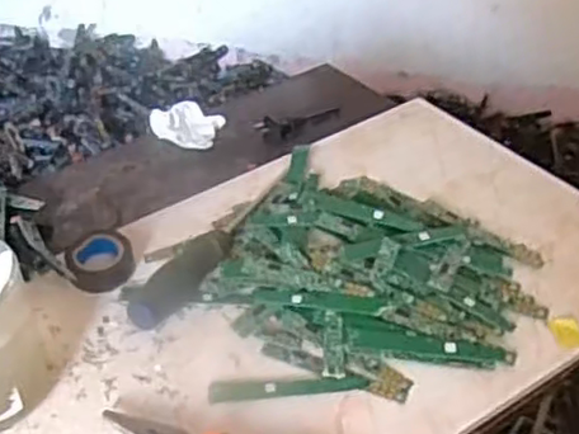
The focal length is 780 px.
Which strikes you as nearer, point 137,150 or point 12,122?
point 137,150

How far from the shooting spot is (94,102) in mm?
1431

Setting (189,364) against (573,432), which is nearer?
(189,364)

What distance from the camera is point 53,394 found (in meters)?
0.498

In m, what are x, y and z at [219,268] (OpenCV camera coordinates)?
(-0.052, 0.038, 0.573)

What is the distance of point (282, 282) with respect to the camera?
56.5 cm

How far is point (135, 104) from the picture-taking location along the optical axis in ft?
4.711

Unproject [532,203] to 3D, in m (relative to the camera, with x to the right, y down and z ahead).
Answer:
(0.193, -0.011, 0.650)

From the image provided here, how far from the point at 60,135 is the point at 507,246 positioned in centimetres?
99.0

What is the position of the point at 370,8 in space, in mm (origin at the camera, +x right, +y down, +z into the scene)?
(138, -363, 1370)

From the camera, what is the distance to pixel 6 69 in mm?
1527

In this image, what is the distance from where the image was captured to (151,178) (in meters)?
0.691

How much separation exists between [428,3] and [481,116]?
0.222m

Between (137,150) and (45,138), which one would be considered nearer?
(137,150)

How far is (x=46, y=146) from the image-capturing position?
1369 mm

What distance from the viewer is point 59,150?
4.472 feet

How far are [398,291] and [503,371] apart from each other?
0.283 ft

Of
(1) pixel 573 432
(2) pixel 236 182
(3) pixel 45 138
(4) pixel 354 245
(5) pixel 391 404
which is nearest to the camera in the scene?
(5) pixel 391 404

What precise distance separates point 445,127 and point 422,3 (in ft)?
2.225

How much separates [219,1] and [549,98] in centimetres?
61.1

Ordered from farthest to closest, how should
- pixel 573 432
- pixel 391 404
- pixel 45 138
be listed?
pixel 45 138
pixel 573 432
pixel 391 404

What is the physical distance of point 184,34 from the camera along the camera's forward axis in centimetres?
149.6

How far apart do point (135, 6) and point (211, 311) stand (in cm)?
107.5
